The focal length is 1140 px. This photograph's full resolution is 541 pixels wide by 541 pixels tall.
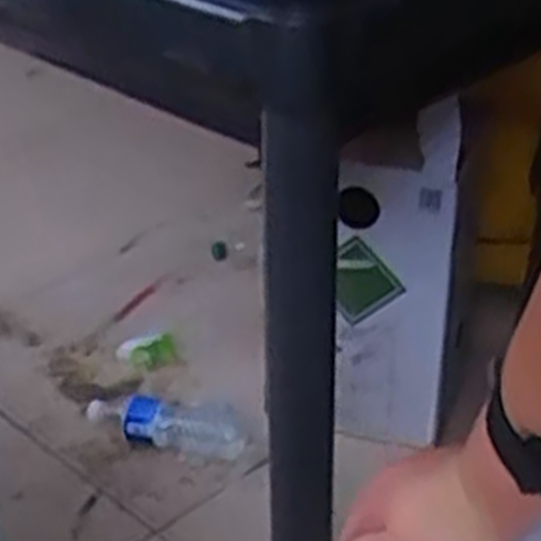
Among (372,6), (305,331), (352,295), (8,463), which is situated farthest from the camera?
(8,463)

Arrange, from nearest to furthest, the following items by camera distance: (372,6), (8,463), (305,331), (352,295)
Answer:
(372,6)
(305,331)
(352,295)
(8,463)

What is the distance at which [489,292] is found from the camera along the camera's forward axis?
5.263ft

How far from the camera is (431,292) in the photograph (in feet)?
4.64

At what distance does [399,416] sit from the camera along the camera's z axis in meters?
1.49

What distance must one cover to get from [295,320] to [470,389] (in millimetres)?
561

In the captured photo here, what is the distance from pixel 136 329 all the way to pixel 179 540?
42.9 cm

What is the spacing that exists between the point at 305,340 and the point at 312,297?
1.99 inches

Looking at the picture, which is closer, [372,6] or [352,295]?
[372,6]

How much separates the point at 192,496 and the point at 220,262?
53.3cm

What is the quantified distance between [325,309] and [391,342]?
1.108 feet

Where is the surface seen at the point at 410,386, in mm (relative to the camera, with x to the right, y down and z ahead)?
(182, 150, 1473)

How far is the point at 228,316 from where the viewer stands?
1728mm

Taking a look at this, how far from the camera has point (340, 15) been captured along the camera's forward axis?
36.86 inches

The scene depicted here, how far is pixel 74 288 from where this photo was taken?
1874 millimetres

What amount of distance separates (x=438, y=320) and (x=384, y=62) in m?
0.52

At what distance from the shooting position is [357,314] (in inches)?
55.04

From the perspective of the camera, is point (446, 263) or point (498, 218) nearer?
point (446, 263)

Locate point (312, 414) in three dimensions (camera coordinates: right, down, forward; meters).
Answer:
(0.045, 0.151, 1.197)

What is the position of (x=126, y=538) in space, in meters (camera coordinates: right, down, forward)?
(-0.174, 0.324, 1.389)

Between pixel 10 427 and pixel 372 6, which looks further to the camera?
pixel 10 427

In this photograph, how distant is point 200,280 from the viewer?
183.7cm

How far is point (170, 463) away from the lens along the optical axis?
1487 millimetres
